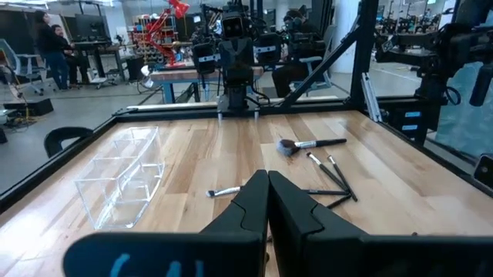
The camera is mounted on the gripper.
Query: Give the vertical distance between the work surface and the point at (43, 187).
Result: 0.0 centimetres.
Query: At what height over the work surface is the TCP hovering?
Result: 17.6 centimetres.
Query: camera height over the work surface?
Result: 24.0 centimetres.
